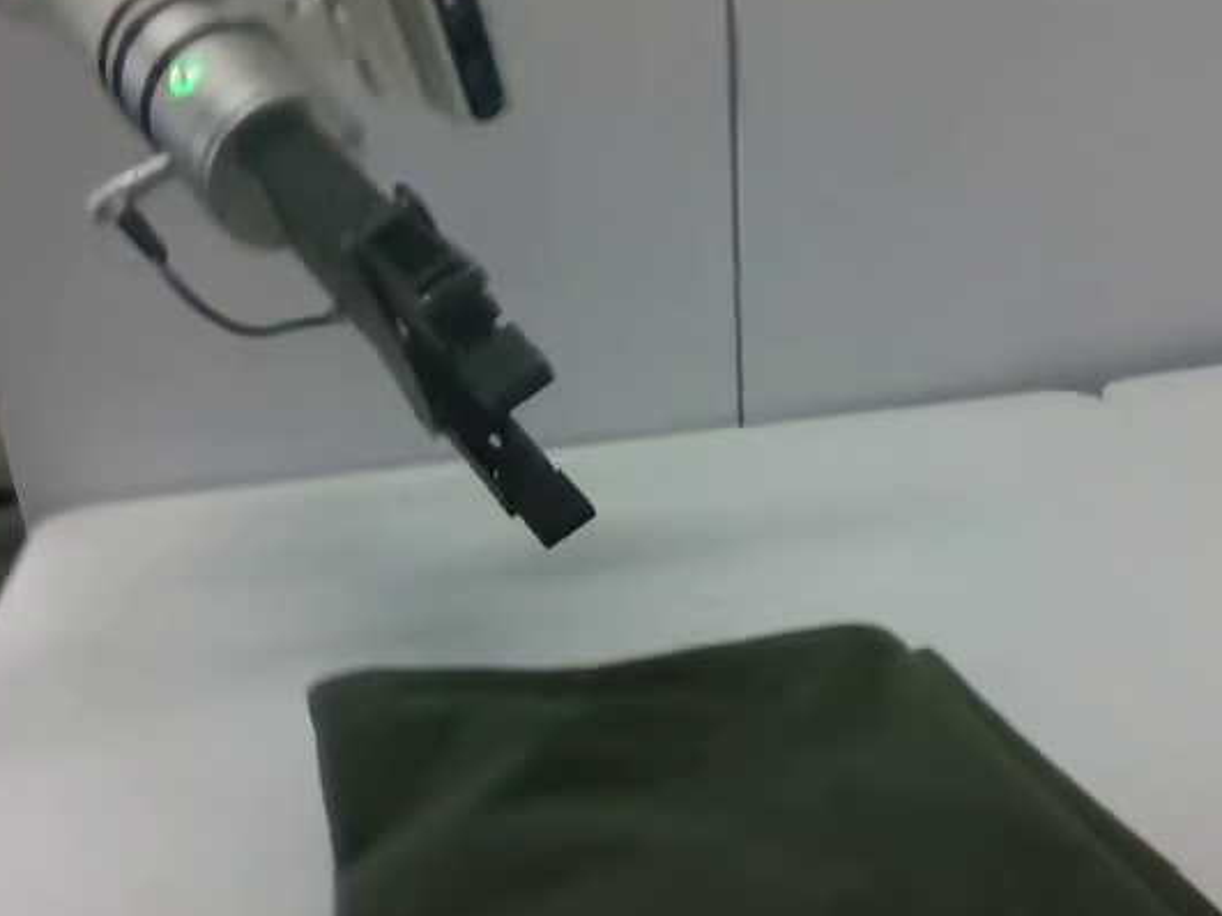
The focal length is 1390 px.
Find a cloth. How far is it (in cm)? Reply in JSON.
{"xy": [774, 861], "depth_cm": 41.3}
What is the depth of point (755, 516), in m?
0.693
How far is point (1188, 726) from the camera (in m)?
0.490
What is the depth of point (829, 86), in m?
0.767
